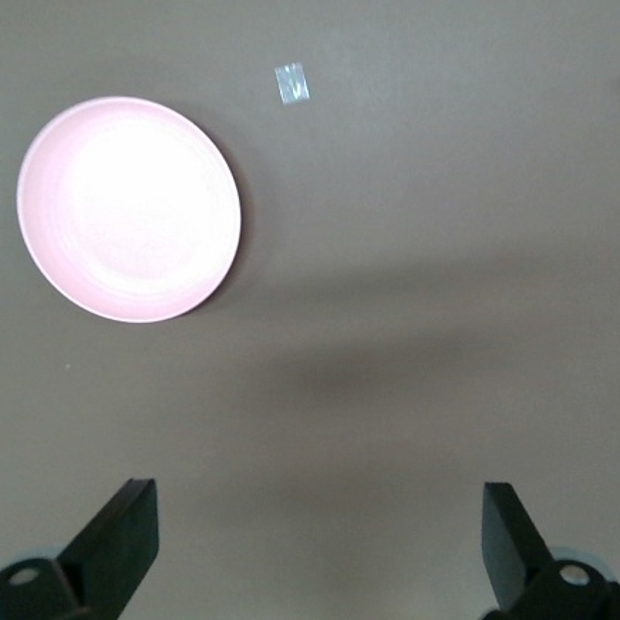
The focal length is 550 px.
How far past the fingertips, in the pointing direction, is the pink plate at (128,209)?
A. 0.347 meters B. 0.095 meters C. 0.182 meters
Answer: A
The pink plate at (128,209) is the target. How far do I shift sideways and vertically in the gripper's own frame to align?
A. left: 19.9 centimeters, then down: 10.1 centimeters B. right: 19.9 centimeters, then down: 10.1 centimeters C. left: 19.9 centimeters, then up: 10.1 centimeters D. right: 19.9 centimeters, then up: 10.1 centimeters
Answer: C
